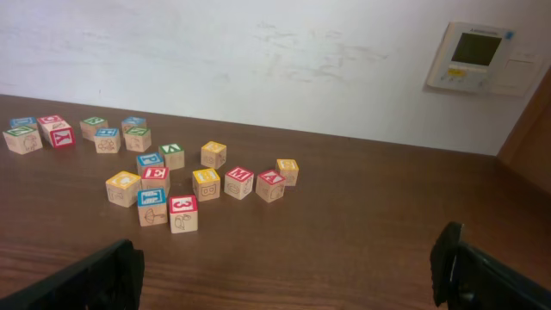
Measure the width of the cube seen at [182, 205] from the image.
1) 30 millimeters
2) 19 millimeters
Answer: 1
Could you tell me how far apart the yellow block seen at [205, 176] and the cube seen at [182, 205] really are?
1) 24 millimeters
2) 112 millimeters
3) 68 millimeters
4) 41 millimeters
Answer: 3
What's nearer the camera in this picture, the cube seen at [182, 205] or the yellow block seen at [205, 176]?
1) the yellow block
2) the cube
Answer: 2
